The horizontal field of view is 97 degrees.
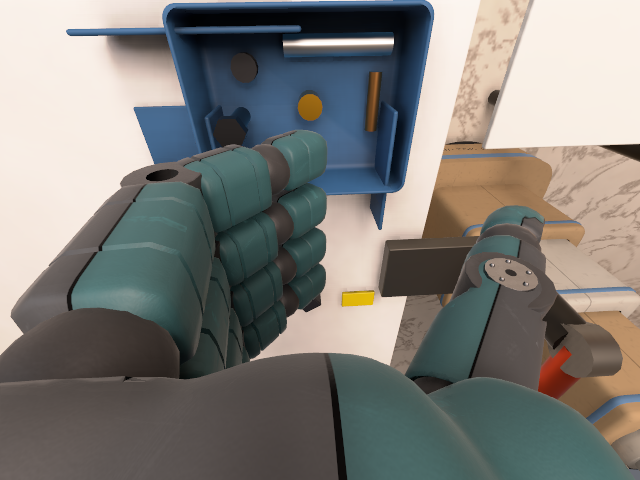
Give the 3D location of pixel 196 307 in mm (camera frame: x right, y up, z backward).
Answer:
(-30, -16, -68)

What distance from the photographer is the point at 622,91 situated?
274mm

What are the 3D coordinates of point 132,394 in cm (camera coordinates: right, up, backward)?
(-2.4, -2.0, -3.7)

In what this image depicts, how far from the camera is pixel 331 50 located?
0.231 meters

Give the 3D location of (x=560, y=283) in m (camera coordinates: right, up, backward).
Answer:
(0.550, -0.100, -0.644)

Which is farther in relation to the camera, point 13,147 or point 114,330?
point 13,147

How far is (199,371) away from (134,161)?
30.1cm

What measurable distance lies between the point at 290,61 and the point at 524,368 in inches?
10.61

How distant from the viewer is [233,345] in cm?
10.9

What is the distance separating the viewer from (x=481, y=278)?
0.357 feet

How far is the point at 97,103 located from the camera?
0.261 m

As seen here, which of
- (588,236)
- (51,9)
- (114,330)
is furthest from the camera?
(588,236)

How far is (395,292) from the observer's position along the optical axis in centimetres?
40.6

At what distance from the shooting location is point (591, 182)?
1.222 metres

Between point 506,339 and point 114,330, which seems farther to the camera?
point 506,339

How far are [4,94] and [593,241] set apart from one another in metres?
2.047

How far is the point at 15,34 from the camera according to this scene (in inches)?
8.99

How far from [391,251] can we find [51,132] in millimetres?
382

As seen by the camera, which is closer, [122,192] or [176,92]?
[122,192]

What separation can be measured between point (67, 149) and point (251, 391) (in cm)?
37.0

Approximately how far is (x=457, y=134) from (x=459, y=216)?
1.376 feet

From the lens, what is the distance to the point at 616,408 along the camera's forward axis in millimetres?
479

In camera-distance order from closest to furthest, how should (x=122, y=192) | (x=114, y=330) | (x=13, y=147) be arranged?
(x=114, y=330)
(x=122, y=192)
(x=13, y=147)
